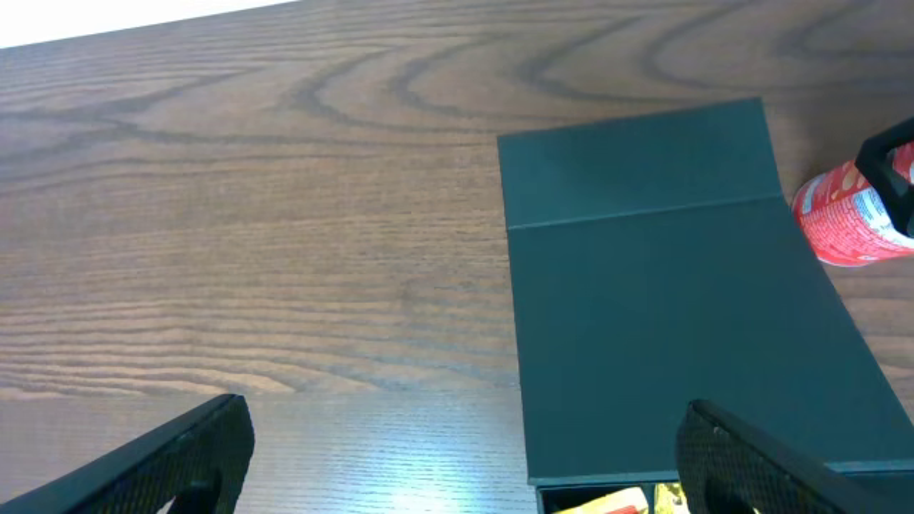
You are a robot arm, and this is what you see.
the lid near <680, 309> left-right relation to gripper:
right
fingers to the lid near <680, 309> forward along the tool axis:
7.2 in
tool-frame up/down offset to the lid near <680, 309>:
down: 3.5 in
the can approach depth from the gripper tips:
7.3 in
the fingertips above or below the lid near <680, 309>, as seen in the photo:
below
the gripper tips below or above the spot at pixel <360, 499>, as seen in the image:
above
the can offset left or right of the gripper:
right: 9.1 in
